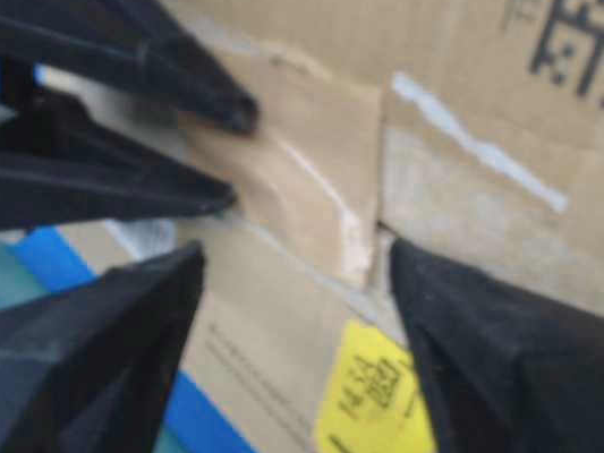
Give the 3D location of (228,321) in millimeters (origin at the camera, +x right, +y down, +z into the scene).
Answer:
(-22, 28, 219)

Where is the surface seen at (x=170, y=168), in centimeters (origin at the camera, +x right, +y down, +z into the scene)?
(-3.2, -1.4, 17.7)

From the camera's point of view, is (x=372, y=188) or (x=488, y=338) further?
(x=372, y=188)

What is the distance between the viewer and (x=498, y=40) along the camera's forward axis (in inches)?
5.07

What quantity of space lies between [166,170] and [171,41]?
3.4 cm

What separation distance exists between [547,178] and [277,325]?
93 millimetres

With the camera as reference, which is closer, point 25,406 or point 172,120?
point 25,406

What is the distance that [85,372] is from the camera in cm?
8.4

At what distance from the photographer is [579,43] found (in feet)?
0.387

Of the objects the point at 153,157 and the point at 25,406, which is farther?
the point at 153,157

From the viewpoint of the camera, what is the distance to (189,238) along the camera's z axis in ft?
0.729

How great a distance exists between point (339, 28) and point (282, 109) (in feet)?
0.079

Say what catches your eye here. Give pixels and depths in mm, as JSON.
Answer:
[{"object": "yellow sticker", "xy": [379, 402], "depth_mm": 170}]

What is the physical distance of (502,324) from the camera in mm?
90

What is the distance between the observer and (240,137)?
181mm

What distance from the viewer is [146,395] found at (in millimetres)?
126

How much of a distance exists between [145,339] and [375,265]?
0.065 m

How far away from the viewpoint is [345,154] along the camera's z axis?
0.161 meters
